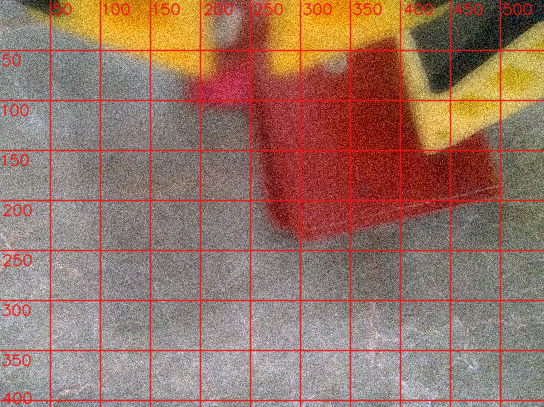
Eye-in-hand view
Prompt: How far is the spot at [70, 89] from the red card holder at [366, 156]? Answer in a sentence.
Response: distance from the spot at [70, 89] to the red card holder at [366, 156] is roughly 9.0 centimeters

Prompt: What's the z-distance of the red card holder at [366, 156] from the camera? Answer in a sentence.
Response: The depth of the red card holder at [366, 156] is 12.5 centimeters.

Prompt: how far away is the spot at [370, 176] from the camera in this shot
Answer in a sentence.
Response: The range from the camera to the spot at [370, 176] is 12.5 centimeters.

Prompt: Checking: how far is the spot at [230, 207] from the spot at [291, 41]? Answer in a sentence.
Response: In the real scene, the spot at [230, 207] and the spot at [291, 41] are separated by 6.1 centimeters, point to point.

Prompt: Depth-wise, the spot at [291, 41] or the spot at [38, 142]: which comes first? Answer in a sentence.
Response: Between the spot at [38, 142] and the spot at [291, 41], the nearer to the camera turns out to be the spot at [291, 41].

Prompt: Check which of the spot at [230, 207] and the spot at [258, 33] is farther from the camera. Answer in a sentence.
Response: Depth comparison of the spot at [230, 207] and the spot at [258, 33]: the farther is the spot at [230, 207].

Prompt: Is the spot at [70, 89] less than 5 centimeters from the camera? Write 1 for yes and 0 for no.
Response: 0

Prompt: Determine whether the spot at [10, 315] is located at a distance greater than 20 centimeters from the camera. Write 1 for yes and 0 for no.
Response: 0

